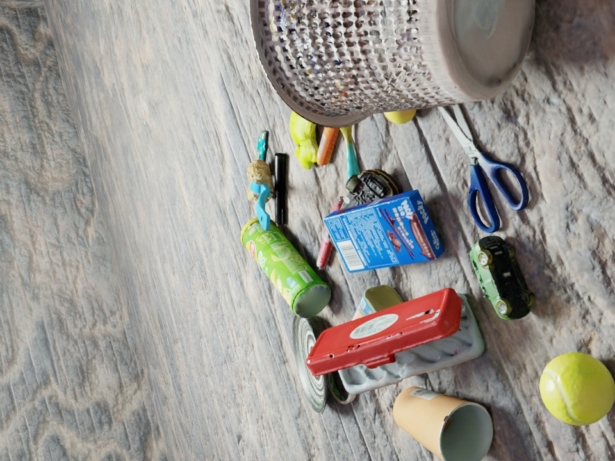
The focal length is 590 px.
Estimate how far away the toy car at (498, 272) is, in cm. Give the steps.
Edge pixels: (484, 237), (519, 318)
True size across the line of sight ≈ 9.3 cm
Size in the image = √((519 - 484)² + (318 - 237)²) = 88 px
Distance from the camera = focal length × true size / size in the image = 590 × 9.3 / 88 = 62.4 cm
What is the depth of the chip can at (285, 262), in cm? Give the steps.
Edge pixels: (247, 222), (322, 310)
True size across the line of sight ≈ 19.9 cm
Size in the image = √((322 - 247)² + (310 - 222)²) = 116 px
Distance from the camera = focal length × true size / size in the image = 590 × 19.9 / 116 = 101.2 cm
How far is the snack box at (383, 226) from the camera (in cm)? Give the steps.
Edge pixels: (335, 247), (432, 221)
True size across the line of sight ≈ 12.8 cm
Size in the image = √((432 - 335)² + (247 - 221)²) = 100 px
Distance from the camera = focal length × true size / size in the image = 590 × 12.8 / 100 = 75.5 cm
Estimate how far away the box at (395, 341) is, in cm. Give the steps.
Edge pixels: (305, 365), (473, 313)
True size across the line of sight ≈ 21.3 cm
Size in the image = √((473 - 305)² + (365 - 313)²) = 176 px
Distance from the camera = focal length × true size / size in the image = 590 × 21.3 / 176 = 71.4 cm
